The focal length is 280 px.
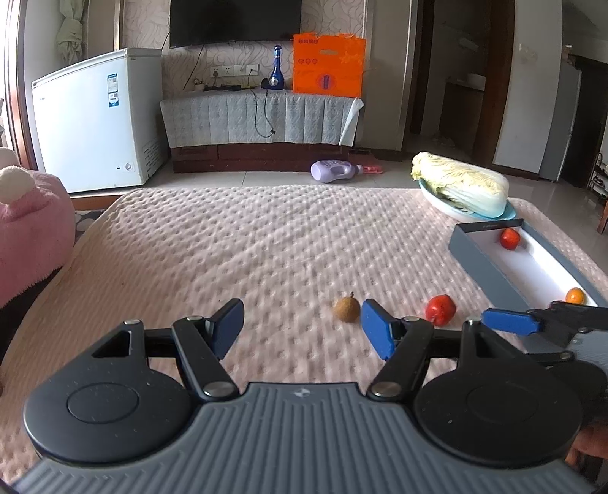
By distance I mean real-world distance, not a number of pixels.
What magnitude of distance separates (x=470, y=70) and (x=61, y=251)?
4048 mm

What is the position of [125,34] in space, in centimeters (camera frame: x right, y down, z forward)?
(-137.0, -157.9, 142.9)

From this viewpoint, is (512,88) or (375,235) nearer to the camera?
(375,235)

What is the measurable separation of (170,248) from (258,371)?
0.209 meters

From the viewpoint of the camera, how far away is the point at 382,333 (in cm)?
11.1

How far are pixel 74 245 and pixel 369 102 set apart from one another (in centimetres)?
206.7

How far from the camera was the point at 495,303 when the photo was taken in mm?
275

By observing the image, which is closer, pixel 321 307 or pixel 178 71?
pixel 321 307

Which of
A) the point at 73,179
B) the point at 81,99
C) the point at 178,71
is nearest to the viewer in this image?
the point at 81,99

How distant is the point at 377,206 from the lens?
464 mm

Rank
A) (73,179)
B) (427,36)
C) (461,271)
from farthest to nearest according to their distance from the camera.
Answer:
(427,36), (73,179), (461,271)

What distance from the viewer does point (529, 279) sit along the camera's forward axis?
0.311 m

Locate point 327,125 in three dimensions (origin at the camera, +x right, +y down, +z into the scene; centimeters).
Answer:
(14.8, -68.5, 163.0)

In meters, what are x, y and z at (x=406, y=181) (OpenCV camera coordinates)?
(0.705, -0.385, 1.827)

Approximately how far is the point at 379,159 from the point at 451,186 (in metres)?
1.791

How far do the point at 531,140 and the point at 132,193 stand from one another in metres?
3.260

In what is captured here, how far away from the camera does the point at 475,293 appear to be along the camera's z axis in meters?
0.298

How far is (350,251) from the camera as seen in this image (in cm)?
35.9

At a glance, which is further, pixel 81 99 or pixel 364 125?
pixel 364 125

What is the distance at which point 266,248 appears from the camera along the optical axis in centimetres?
35.7

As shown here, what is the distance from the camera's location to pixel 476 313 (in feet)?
0.886

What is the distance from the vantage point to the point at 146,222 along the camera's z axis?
0.390m

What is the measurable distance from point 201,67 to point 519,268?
2173 millimetres
